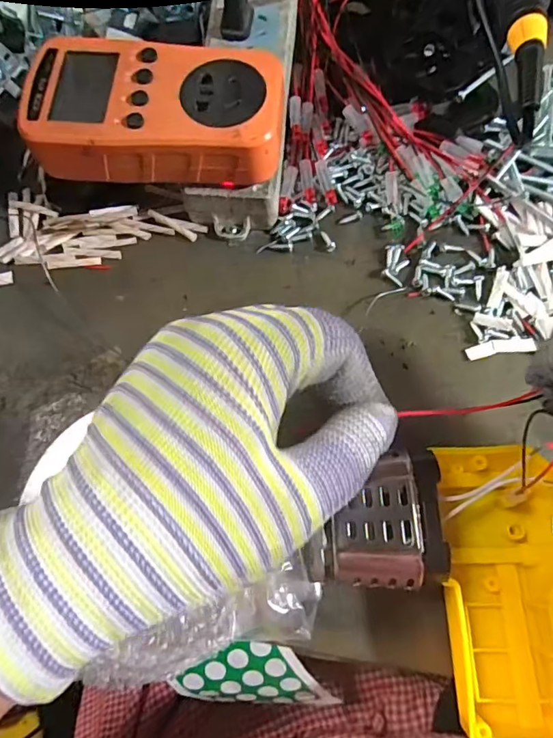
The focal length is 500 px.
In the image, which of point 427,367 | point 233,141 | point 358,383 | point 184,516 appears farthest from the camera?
point 427,367

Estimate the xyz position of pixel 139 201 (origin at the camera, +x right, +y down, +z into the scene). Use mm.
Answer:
(-82, -100, 301)

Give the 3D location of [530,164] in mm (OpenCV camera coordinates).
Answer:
(157, -126, 310)

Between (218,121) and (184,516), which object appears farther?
(218,121)

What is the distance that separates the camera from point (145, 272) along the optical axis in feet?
0.966

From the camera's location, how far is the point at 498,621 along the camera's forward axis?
0.751 feet

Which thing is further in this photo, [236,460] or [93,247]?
[93,247]

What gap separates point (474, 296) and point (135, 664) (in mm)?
251

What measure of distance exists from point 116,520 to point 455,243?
257mm

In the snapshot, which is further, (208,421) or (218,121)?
(218,121)

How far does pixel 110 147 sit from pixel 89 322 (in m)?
0.092

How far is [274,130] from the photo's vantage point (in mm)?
246

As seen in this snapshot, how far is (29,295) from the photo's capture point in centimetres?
28.6

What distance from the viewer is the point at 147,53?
10.02 inches

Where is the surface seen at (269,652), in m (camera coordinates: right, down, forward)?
(-0.003, 0.134, 0.237)

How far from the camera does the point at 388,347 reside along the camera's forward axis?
27.9cm

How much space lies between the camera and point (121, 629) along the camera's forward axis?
13.5 centimetres

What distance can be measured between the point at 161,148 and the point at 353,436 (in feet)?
0.565

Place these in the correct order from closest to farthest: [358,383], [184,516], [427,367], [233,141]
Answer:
[184,516] < [358,383] < [233,141] < [427,367]

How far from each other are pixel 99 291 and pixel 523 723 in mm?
293

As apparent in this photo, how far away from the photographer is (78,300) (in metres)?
0.285

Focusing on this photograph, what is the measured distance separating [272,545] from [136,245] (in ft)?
0.713

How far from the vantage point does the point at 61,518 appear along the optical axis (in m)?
0.135
